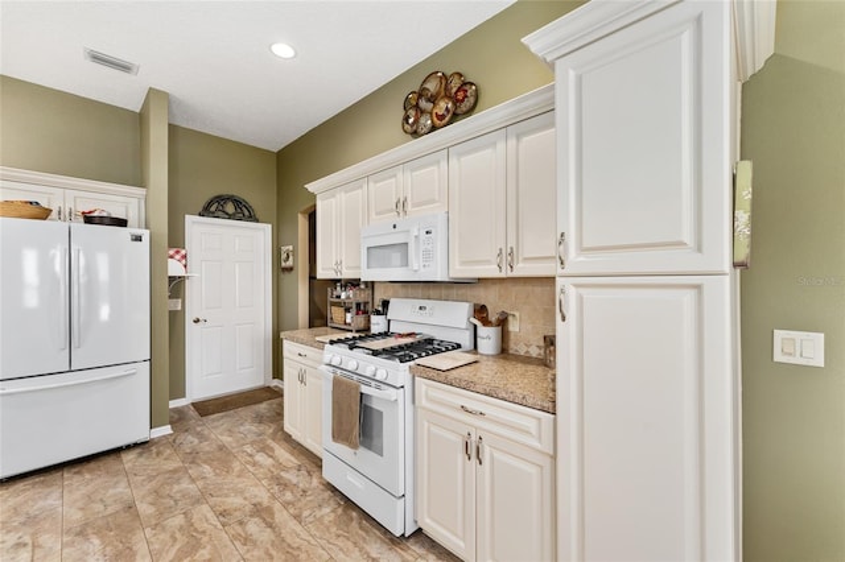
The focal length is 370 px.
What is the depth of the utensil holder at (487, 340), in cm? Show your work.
Endpoints: (489, 326), (489, 355)
True size ≈ 17.4 cm
Size in the image = 355 - 326 = 29 px
Distance from the camera = focal length · true size / size in the image = 370 · 17.4 / 29 = 222.0 cm
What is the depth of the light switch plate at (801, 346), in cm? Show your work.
Endpoints: (772, 346), (824, 350)
True size ≈ 18.8 cm
Size in the image = √((824 - 772)² + (350 - 346)²) = 52 px
Distance from the camera = focal length · true size / size in the image = 370 · 18.8 / 52 = 133.8 cm
